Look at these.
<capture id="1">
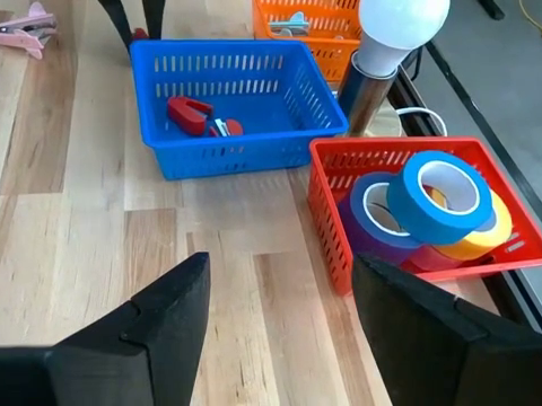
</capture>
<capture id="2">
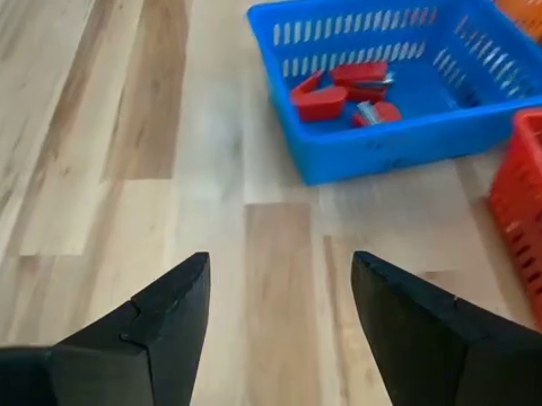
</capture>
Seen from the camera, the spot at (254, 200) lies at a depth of 21.8 cm.
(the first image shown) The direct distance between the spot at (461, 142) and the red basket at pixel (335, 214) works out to 14.2 cm.
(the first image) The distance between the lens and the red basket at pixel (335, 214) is 23.6 cm.
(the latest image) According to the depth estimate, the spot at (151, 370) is 5.9 cm from the camera.
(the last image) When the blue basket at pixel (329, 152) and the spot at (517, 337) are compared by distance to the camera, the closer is the spot at (517, 337).
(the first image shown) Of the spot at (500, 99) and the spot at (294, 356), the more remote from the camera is the spot at (500, 99).
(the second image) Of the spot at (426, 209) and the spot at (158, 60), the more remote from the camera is the spot at (158, 60).
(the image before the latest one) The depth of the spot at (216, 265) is 26.0 cm.
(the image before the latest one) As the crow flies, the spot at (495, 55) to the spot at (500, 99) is 46.9 cm.
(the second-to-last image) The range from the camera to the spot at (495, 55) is 236.7 cm.
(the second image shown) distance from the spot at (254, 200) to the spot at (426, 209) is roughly 10.2 cm
